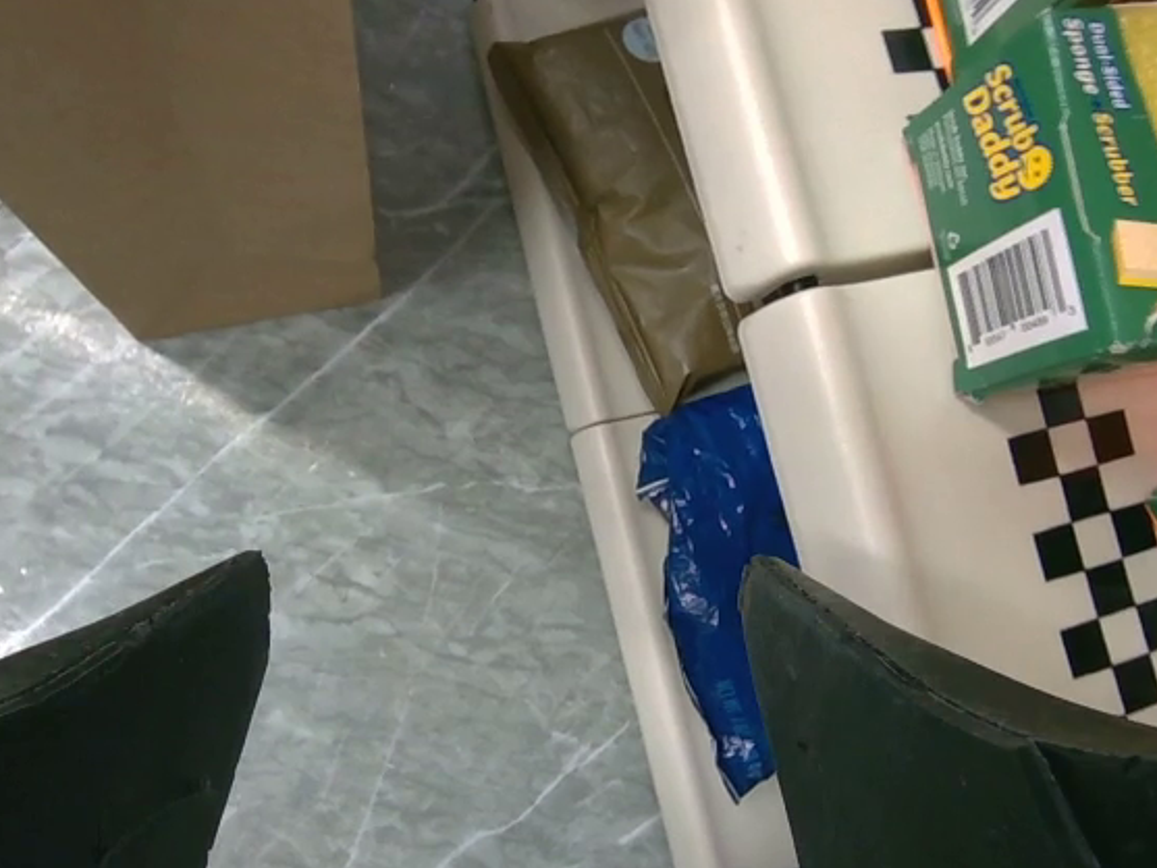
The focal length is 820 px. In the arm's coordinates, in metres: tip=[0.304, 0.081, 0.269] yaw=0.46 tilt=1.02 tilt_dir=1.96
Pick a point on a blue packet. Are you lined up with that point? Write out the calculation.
Blue packet: pixel (707, 536)
Where the gripper would land, going straight down: (466, 581)
Gap right in the picture: about 0.102 m
Gap up in the picture: about 0.019 m
Picture right, in the arm's axes = (cos(yaw), sin(yaw)) = (cos(0.46), sin(0.46)) = (0.896, 0.444)
Picture up, in the arm's axes = (-sin(yaw), cos(yaw)) = (-0.444, 0.896)
Move = gap right * picture right + gap up * picture up = 0.102 * (0.896, 0.444) + 0.019 * (-0.444, 0.896) = (0.083, 0.062) m
New position = tip + move = (0.304, 0.081) + (0.083, 0.062) = (0.387, 0.143) m
Distance to move = sqrt(0.083^2 + 0.062^2) = 0.104 m
Lined up (within 0.02 m)? 0.104 >= 0.02, so no
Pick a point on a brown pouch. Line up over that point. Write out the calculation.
Brown pouch: pixel (634, 204)
Where the gripper would land, going straight down: (466, 581)
Gap right in the picture: about 0.074 m
Gap up in the picture: about 0.173 m
Picture right, in the arm's axes = (cos(yaw), sin(yaw)) = (cos(0.46), sin(0.46)) = (0.896, 0.444)
Picture up, in the arm's axes = (-sin(yaw), cos(yaw)) = (-0.444, 0.896)
Move = gap right * picture right + gap up * picture up = 0.074 * (0.896, 0.444) + 0.173 * (-0.444, 0.896) = (-0.011, 0.188) m
New position = tip + move = (0.304, 0.081) + (-0.011, 0.188) = (0.293, 0.269) m
Distance to move = sqrt((-0.011)^2 + 0.188^2) = 0.188 m
Already lined up (within 0.02 m)? 0.188 >= 0.02, so no
